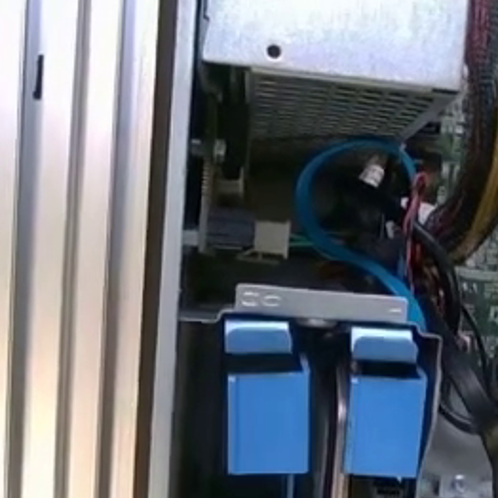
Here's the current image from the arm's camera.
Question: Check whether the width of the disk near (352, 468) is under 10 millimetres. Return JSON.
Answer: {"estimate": false}

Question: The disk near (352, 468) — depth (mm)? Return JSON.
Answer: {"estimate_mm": 196}

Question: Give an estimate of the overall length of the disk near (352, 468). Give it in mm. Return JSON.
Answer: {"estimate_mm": 40}

